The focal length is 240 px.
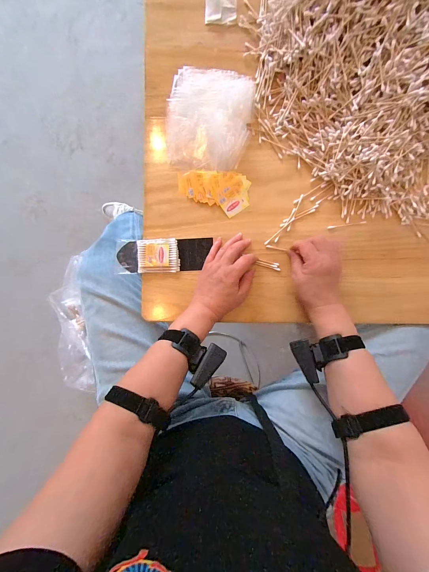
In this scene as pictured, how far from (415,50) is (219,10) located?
346mm

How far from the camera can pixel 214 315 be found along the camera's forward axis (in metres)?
0.404

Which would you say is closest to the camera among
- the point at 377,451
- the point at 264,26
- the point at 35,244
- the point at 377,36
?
the point at 377,451

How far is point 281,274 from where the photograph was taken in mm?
454

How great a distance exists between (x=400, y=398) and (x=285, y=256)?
321 mm

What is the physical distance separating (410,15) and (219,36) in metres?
0.309

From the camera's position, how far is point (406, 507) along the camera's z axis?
0.801 ft

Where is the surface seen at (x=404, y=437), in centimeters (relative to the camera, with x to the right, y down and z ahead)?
(23.0, 18.4, 29.3)

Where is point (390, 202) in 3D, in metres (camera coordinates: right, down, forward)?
(0.324, -0.154, 0.444)

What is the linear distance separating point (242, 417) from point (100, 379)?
274 mm

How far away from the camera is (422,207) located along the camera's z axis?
0.446 meters

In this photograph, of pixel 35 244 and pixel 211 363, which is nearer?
pixel 211 363

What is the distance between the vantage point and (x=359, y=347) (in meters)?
0.377

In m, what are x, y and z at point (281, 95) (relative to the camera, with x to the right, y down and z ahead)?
(0.125, -0.355, 0.449)

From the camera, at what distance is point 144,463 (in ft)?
0.949

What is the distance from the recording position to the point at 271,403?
46.2 cm

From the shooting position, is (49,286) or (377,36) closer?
(377,36)

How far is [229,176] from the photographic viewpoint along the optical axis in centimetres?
45.2

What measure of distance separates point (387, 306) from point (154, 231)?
1.550 feet

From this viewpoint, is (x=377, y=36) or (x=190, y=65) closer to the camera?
(x=377, y=36)

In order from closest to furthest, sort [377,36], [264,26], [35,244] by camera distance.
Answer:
[377,36] < [264,26] < [35,244]

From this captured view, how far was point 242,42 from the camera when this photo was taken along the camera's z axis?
453 mm

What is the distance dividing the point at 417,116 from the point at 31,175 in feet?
4.184
